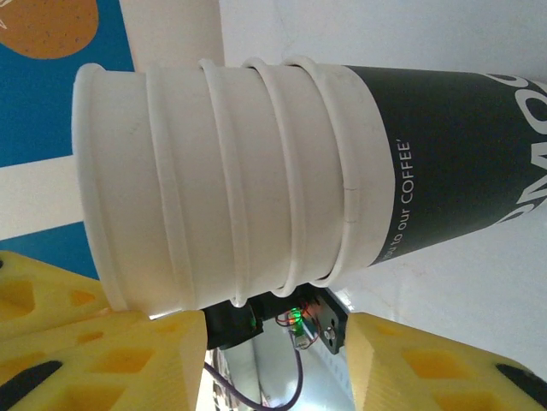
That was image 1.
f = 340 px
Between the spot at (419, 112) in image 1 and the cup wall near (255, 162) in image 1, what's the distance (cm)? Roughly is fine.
6
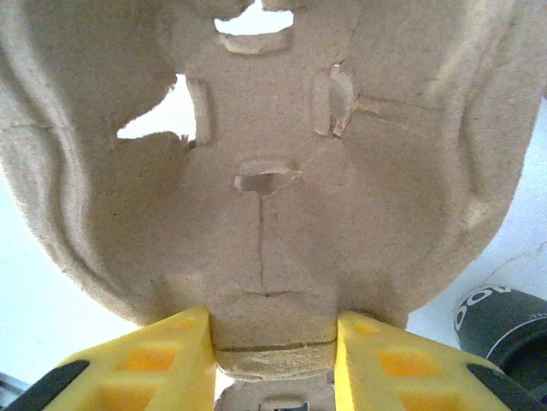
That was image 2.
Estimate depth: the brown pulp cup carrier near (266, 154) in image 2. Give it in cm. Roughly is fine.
10
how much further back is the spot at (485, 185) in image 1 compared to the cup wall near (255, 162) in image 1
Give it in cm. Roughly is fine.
3
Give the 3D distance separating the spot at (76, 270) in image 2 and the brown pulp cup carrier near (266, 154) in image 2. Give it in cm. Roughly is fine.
6
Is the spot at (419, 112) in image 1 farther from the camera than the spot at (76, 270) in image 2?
Yep
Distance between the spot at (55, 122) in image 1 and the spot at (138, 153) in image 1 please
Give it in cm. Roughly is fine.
53
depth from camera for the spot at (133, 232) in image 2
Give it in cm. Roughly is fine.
9
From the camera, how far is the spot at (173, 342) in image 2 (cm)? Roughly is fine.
7
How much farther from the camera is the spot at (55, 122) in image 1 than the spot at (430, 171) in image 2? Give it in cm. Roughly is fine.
44
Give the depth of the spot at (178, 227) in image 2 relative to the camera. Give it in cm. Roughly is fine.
9
